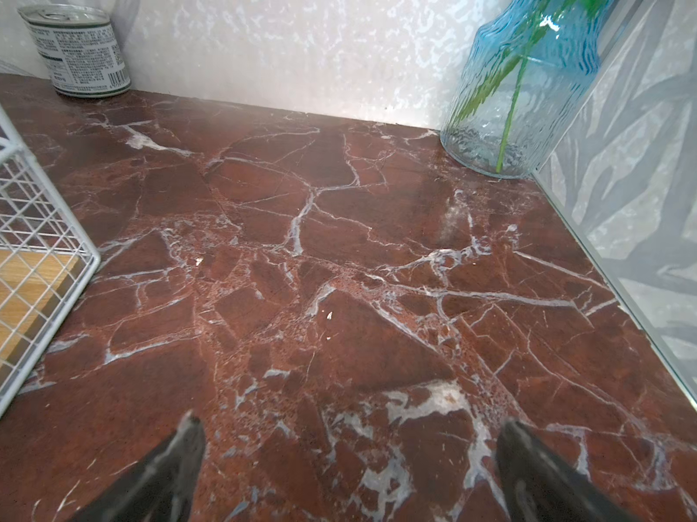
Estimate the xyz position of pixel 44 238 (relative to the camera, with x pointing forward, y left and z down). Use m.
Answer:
(0.194, 0.201, -0.014)

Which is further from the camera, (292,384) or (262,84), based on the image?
(262,84)

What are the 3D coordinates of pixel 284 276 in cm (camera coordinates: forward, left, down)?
(21.6, 4.7, 1.1)

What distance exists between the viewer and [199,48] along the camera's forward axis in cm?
35.7

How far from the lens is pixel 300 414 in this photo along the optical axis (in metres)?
0.16

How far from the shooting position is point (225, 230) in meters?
0.23

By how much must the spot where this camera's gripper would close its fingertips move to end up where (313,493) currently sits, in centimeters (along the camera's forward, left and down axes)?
(4.6, 1.7, 5.3)

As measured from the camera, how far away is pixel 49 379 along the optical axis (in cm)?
15.3

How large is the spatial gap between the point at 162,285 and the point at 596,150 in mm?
496

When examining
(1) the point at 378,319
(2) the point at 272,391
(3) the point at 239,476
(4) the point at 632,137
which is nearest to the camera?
(3) the point at 239,476

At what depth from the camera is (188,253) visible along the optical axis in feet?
0.70

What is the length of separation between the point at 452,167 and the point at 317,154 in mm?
159

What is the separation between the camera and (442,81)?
39.8cm

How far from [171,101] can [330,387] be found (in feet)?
1.19

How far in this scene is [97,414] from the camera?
147mm

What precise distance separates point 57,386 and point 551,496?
8.50 inches

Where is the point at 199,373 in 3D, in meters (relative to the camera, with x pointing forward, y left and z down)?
(0.166, 0.084, 0.059)

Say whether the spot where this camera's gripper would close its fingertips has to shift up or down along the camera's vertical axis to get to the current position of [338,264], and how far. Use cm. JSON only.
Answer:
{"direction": "up", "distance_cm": 4.9}

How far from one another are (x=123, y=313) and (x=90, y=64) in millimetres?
288

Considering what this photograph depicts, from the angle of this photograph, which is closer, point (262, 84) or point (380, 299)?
point (380, 299)

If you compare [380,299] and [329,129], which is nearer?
[380,299]

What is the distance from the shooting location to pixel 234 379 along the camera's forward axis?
167 mm

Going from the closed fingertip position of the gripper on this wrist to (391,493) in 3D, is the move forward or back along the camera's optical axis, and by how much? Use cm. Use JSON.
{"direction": "forward", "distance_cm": 5.0}

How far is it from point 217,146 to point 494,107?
0.31 metres

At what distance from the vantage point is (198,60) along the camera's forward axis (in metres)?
0.36

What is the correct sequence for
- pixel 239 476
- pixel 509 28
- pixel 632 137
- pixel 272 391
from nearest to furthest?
pixel 239 476 → pixel 272 391 → pixel 509 28 → pixel 632 137

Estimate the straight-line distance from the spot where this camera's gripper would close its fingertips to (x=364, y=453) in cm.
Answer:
7.4
